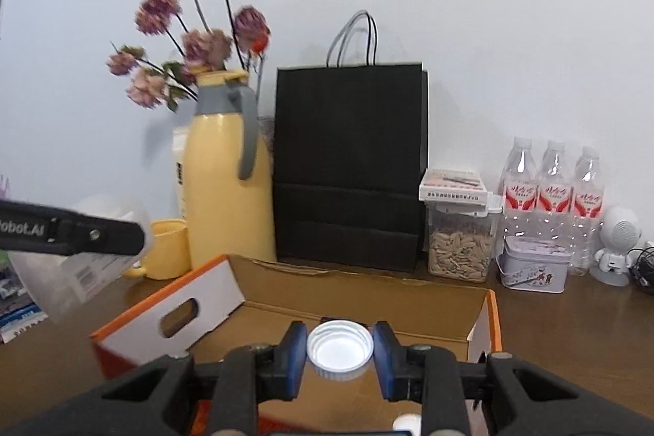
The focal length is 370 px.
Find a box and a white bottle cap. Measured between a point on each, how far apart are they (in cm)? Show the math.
Box: at (364, 307), depth ≈ 42.8 cm
White bottle cap: at (340, 350), depth ≈ 11.8 cm
Offset in the image plane ≈ 5.0 cm
Depth offset = 42.8 − 11.8 = 31.0 cm
Total distance = √(offset in the image plane² + depth offset²) = √(5.0² + 31.0²) = 31.4 cm
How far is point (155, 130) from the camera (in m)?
0.826
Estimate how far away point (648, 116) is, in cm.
47.4
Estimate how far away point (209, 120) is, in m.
0.491
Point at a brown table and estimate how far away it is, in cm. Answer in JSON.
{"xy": [615, 342], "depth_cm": 37.0}
